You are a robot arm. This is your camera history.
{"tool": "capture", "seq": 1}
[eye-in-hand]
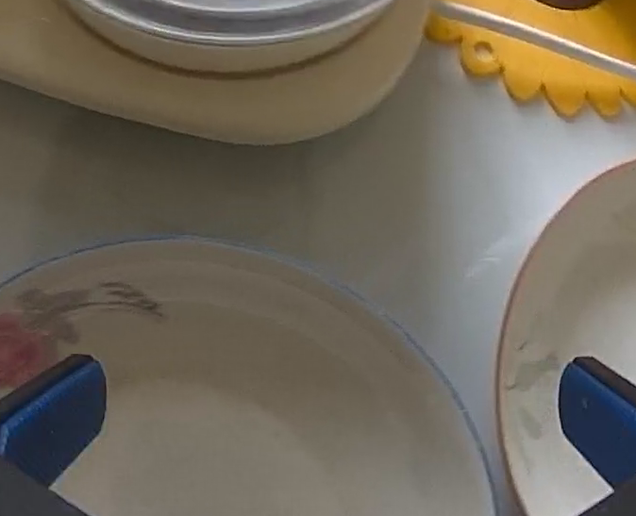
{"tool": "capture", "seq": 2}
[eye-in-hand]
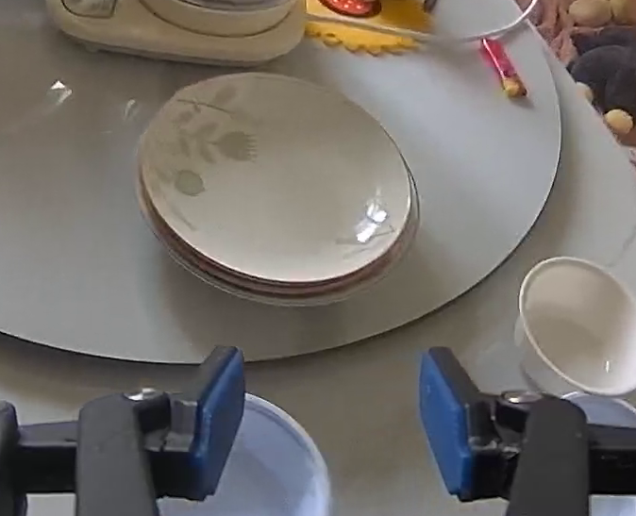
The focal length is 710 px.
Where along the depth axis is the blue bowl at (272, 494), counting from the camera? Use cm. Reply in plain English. 41.4 cm from the camera.
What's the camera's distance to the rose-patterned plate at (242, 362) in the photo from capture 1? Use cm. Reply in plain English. It's about 20.7 cm away.
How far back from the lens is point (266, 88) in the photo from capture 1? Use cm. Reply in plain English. 22.2 cm.
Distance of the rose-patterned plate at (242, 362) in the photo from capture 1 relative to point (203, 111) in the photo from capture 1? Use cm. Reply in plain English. Roughly 7.9 cm.
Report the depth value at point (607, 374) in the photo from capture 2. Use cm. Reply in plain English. About 51.1 cm from the camera.
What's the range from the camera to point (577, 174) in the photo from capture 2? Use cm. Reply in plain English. It's roughly 66.4 cm from the lens.
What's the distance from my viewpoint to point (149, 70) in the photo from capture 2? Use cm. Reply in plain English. The camera is 57.2 cm from point (149, 70) in the photo from capture 2.
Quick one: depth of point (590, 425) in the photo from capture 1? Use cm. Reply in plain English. About 12.5 cm from the camera.
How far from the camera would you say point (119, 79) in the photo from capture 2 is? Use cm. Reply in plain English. Its depth is about 55.7 cm.
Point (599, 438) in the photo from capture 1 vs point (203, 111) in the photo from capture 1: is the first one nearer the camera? Yes.
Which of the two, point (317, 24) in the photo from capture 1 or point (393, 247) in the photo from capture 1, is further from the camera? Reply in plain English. Point (393, 247) in the photo from capture 1 is deeper.
